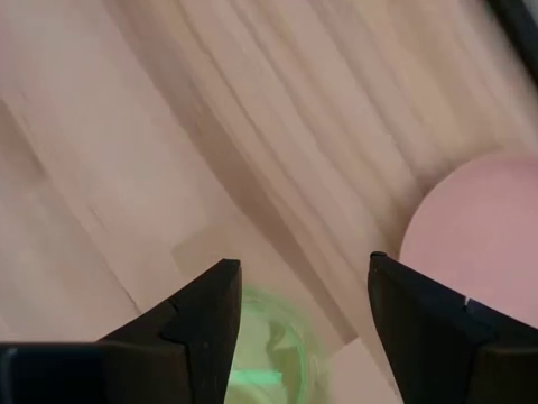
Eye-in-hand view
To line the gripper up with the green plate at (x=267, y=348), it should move 1.8 centimeters to the left and 17.2 centimeters down.
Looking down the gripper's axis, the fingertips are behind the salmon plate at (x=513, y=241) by 20.6 centimeters.
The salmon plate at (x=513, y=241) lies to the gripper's right.
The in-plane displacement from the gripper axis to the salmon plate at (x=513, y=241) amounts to 21.1 centimeters to the right and 9.5 centimeters down.
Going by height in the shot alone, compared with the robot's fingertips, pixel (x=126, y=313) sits lower.
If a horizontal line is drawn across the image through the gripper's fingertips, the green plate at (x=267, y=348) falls below it.
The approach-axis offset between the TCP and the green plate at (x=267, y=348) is 15.4 centimeters.
